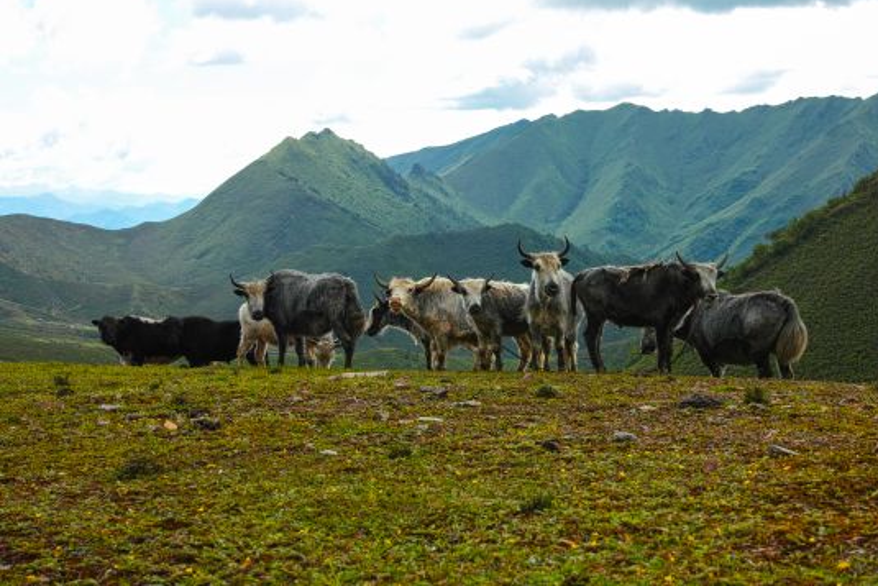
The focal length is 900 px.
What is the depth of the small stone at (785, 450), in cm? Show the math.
Edge pixels: (768, 446), (799, 454)
Real size: about 42.5 cm
Apparent size = sqrt((799 - 768)^2 + (454 - 446)^2) = 32 px
Distance from the camera = focal length * real size / apparent size = 900 * 42.5 / 32 = 1195.3 cm
